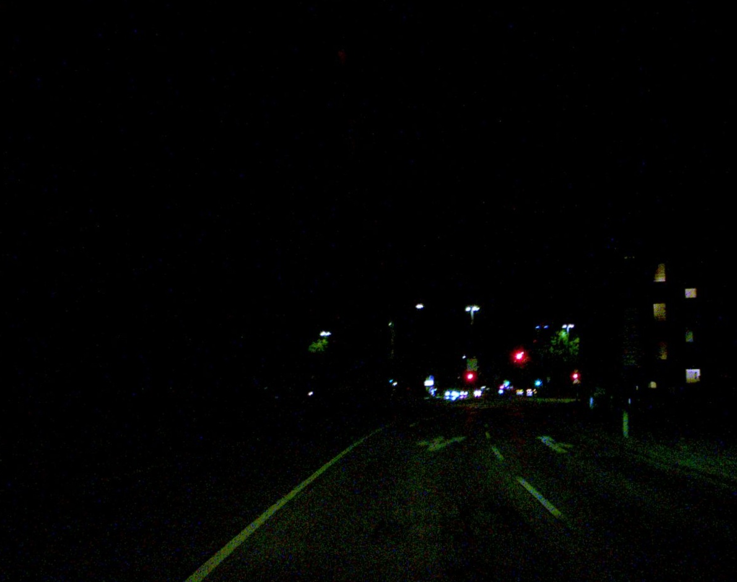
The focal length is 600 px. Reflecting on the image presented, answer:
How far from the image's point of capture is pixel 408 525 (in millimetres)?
6572

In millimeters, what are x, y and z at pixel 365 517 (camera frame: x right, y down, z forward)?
(-47, 2721, 7066)

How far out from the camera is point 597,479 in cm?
975

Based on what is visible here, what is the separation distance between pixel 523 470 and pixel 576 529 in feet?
15.7

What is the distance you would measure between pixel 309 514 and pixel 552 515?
2.98m

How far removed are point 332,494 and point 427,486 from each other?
162cm

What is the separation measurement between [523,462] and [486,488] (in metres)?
3.65

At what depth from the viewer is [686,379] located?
4192 centimetres

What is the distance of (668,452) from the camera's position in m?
12.7

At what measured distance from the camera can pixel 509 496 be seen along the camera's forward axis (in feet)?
27.3

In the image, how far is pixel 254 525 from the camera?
650 cm

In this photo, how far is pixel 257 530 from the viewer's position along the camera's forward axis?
251 inches

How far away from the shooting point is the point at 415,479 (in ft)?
33.2

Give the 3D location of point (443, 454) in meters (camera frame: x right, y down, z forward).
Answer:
(1.82, 3.86, 14.08)

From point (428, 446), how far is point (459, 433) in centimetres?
508

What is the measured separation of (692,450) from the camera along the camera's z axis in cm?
1288

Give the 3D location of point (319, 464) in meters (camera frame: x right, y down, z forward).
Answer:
(-1.03, 3.55, 12.18)
